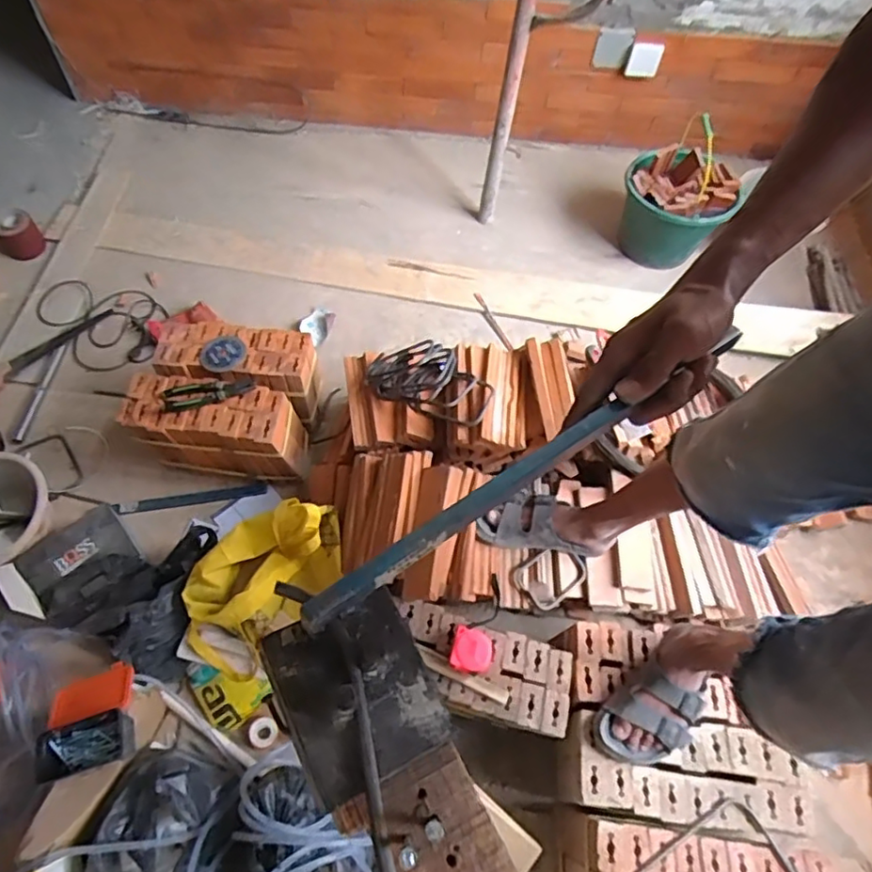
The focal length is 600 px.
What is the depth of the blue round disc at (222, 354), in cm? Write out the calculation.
Opposite edges: (199, 354), (247, 354)
Real size ≈ 10.5 cm
Size in pixels = 247 - 199 = 48 px
Distance from the camera = focal length * real size / size in pixels = 600 * 10.5 / 48 = 131.2 cm
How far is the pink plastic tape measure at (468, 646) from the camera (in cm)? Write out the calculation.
Opposite edges: (471, 626), (471, 674)
Real size ≈ 8.0 cm
Size in pixels = 674 - 626 = 48 px
Distance from the camera = focal length * real size / size in pixels = 600 * 8.0 / 48 = 100.0 cm
